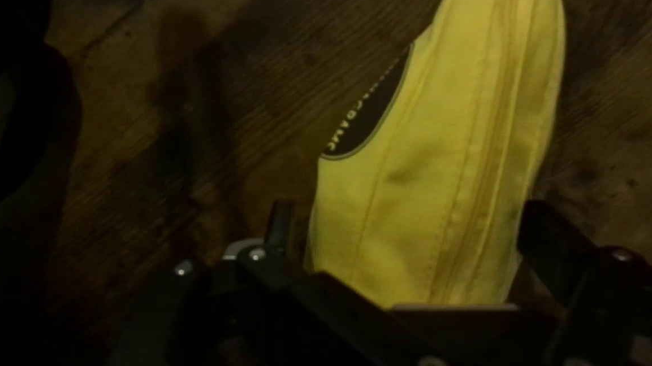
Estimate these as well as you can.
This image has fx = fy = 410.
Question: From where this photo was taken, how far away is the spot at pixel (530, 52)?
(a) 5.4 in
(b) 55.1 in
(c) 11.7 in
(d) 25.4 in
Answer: (a) 5.4 in

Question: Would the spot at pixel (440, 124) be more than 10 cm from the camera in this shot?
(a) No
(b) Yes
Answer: (b) Yes

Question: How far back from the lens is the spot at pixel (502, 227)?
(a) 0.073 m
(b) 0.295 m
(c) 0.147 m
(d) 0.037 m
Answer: (c) 0.147 m

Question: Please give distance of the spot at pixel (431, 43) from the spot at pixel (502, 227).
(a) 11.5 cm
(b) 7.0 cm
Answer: (b) 7.0 cm

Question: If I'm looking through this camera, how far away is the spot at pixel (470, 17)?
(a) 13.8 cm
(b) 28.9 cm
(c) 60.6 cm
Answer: (a) 13.8 cm

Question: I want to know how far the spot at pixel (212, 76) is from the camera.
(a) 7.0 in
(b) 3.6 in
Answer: (a) 7.0 in

